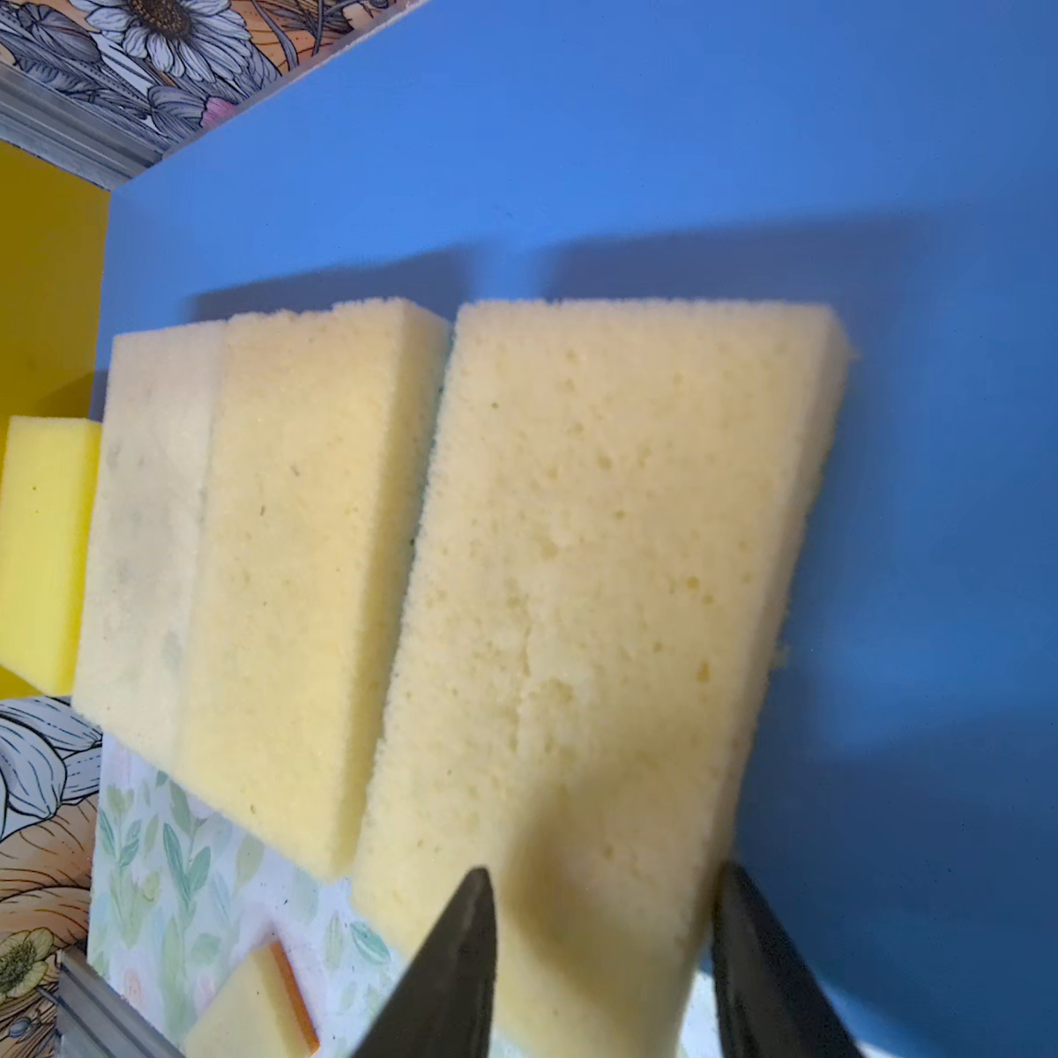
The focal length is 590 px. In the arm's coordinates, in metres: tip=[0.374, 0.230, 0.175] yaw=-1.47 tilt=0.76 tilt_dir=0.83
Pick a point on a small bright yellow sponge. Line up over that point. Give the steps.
Small bright yellow sponge: at (33, 604)
Going straight down, the gripper lands at: (595, 899)
Offset right in the picture ~ -0.220 m
Offset up in the picture ~ 0.045 m
Picture right, in the arm's axes = (cos(yaw), sin(yaw)) = (cos(-1.47), sin(-1.47)) = (0.101, -0.995)
Picture up, in the arm's axes = (-sin(yaw), cos(yaw)) = (0.995, 0.101)
Move = offset right * picture right + offset up * picture up = -0.220 * (0.101, -0.995) + 0.045 * (0.995, 0.101) = (0.023, 0.223) m
Goal = tip + move = (0.374, 0.230) + (0.023, 0.223) = (0.397, 0.453) m
Distance to move = sqrt(0.023**2 + 0.223**2) = 0.224 m
Lined up to begin with (within 0.02 m)? 0.224 >= 0.02, so no
